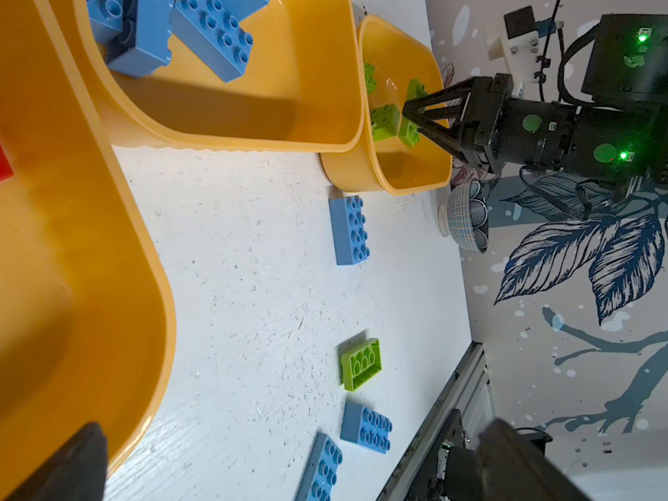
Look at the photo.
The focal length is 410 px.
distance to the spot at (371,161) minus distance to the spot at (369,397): -105 millimeters.
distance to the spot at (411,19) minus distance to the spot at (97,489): 561 millimeters.
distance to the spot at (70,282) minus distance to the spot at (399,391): -336 millimeters.
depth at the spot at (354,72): 341 millimeters.
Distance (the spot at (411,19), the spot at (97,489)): 714 millimeters.
